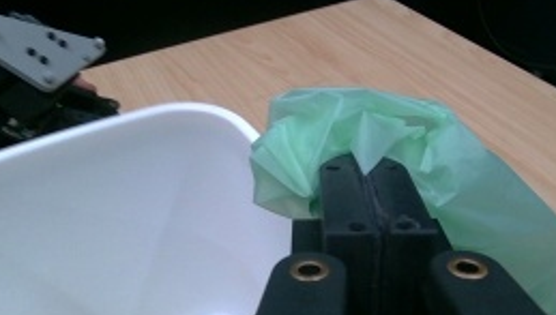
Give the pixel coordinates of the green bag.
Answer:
[421, 157]

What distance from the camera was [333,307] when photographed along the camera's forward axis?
0.06 meters

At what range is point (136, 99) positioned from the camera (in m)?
0.50

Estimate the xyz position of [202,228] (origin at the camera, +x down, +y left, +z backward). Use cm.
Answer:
(3.5, 3.6, -23.3)

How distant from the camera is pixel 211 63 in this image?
553mm

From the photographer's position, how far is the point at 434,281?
0.217 ft

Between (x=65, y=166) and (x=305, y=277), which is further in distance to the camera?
(x=65, y=166)

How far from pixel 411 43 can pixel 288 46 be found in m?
0.15

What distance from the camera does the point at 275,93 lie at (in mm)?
502

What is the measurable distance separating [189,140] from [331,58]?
373 mm

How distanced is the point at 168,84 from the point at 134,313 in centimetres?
32.2

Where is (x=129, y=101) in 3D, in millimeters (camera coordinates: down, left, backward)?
(-58, 152, -496)

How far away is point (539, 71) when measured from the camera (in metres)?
1.53

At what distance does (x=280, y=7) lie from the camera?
1424 mm

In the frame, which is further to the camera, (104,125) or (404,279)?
(104,125)

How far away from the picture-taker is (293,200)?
12.4cm

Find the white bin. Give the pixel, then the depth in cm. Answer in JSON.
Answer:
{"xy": [78, 253], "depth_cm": 21.5}

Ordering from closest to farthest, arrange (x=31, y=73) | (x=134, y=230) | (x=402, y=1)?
(x=134, y=230), (x=31, y=73), (x=402, y=1)

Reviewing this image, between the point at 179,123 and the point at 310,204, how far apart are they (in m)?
0.11
